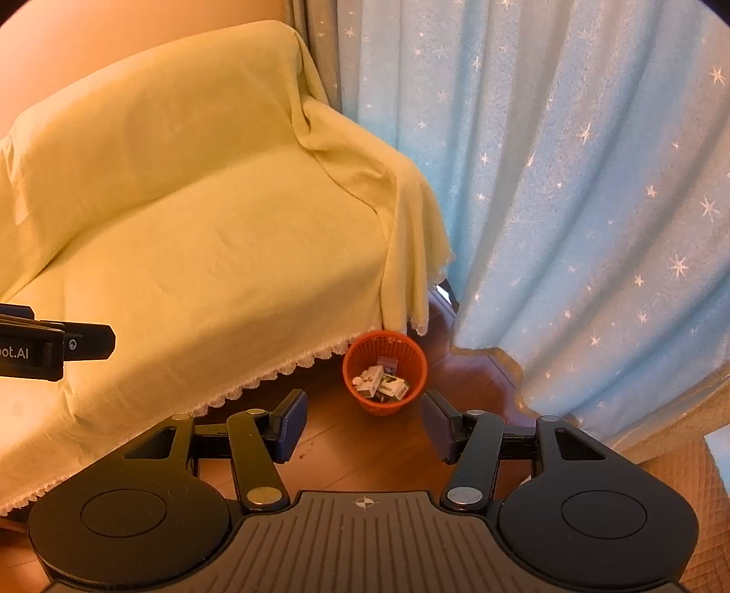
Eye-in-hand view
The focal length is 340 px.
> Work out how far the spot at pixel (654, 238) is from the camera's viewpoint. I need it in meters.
Maybe 0.427 m.
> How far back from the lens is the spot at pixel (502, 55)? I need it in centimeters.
Depth: 46.9 cm.
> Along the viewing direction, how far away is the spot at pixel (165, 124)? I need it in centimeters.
73.2 cm or so.
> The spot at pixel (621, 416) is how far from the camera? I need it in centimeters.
I'd estimate 70.4 cm.
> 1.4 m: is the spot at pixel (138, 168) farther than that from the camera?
No.
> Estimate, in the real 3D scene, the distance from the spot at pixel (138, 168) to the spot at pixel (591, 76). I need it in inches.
The distance is about 42.7 in.
